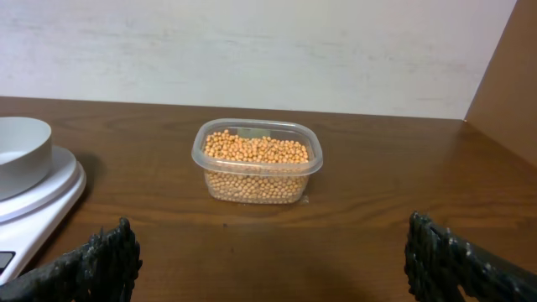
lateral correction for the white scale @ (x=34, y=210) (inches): left 9.4
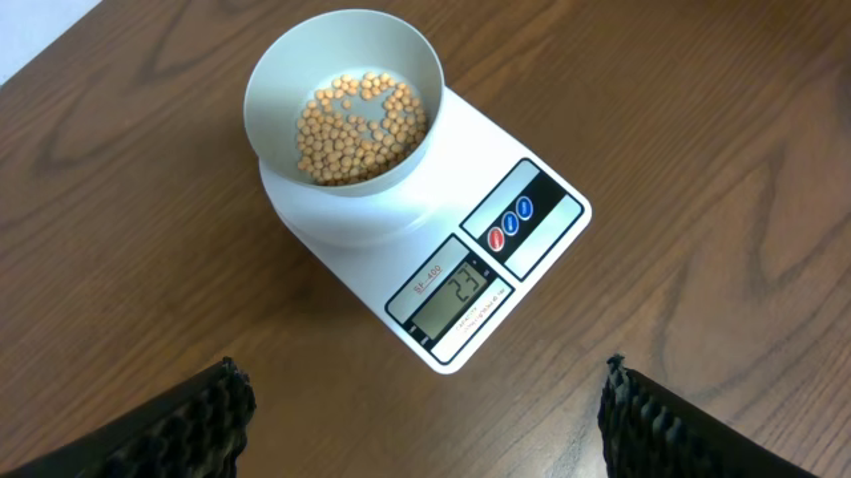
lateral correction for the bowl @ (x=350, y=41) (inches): left 2.0
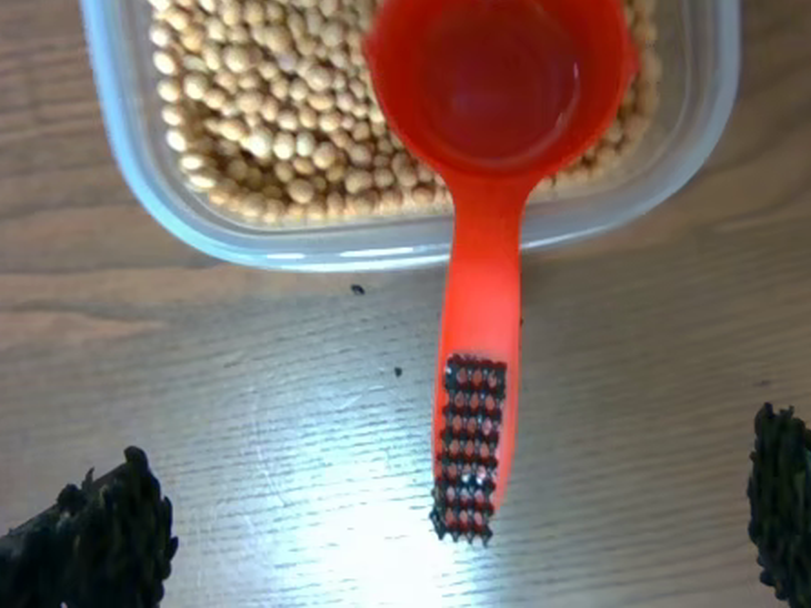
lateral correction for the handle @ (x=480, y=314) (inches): right 0.4
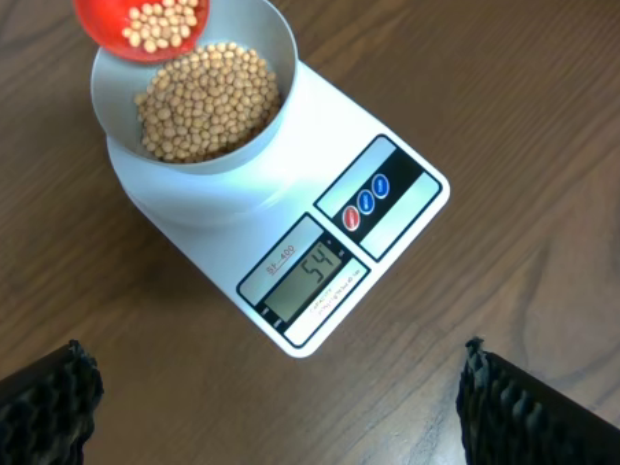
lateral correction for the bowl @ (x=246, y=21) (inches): left 0.9
